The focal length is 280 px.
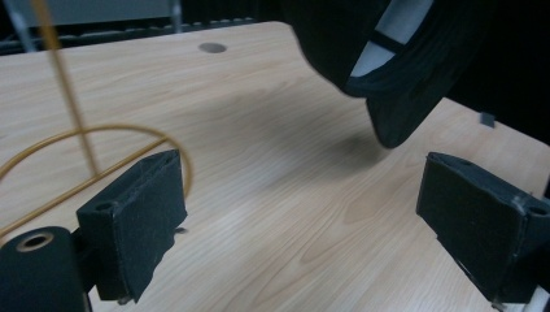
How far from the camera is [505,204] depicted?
63 millimetres

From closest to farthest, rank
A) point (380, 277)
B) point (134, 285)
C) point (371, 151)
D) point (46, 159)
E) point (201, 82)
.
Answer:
point (134, 285)
point (380, 277)
point (46, 159)
point (371, 151)
point (201, 82)

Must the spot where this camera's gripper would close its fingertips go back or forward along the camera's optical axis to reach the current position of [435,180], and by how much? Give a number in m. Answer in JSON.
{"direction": "back", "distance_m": 0.026}

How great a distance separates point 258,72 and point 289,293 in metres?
0.35

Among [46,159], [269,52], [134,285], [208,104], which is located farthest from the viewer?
[269,52]

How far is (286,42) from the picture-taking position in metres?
0.59

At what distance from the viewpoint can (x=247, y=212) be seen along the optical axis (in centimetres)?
24.7

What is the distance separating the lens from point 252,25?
2.096 feet

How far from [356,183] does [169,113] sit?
0.764 ft

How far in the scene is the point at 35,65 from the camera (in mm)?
381

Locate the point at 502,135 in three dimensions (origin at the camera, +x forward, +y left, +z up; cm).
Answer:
(42.3, -34.8, 3.0)

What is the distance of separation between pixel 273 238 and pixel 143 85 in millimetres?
285

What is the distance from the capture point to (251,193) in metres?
0.27

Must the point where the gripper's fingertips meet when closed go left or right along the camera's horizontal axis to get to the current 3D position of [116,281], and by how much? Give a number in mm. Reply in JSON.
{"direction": "left", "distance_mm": 47}

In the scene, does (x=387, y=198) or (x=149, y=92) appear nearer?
(x=387, y=198)

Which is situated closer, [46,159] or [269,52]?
[46,159]

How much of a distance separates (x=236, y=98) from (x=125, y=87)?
0.483 ft

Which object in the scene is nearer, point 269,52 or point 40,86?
point 40,86

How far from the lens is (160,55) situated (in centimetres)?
45.8

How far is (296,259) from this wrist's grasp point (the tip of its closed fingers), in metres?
0.13

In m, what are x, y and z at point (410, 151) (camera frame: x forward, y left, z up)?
(0.355, -0.173, 0.005)

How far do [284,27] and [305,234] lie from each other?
1.839 feet

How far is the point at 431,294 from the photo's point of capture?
21.3 cm

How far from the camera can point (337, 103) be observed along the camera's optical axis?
42.1 centimetres

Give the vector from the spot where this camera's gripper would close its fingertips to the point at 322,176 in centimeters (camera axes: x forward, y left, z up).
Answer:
(18.4, -4.0, -1.5)

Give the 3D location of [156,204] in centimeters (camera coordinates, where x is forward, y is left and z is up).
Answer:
(7.7, 3.2, -1.4)

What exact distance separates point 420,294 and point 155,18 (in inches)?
89.21
